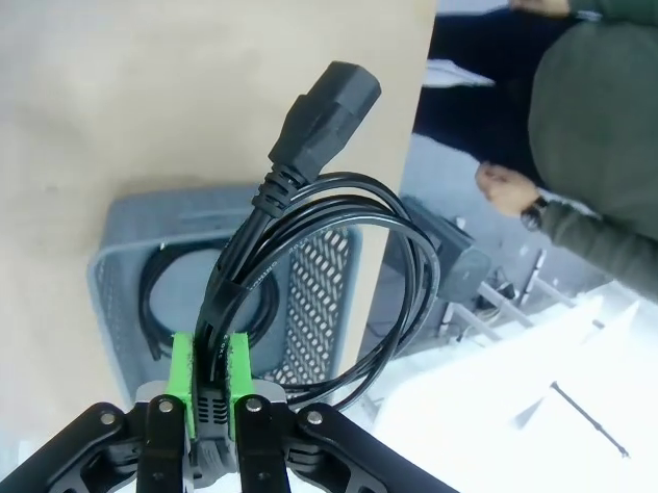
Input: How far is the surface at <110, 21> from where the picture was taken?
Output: 0.249 m.
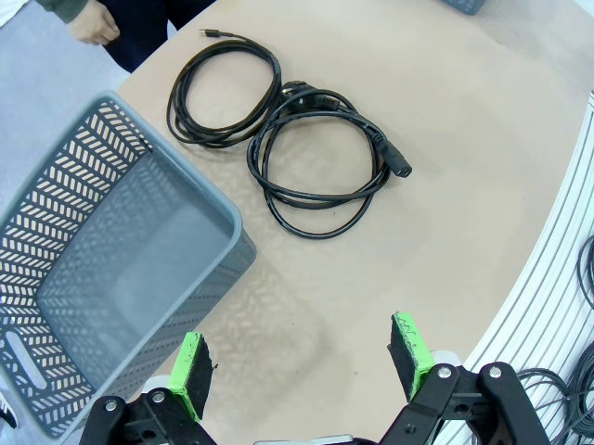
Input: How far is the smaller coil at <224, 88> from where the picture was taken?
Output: 0.410 m.
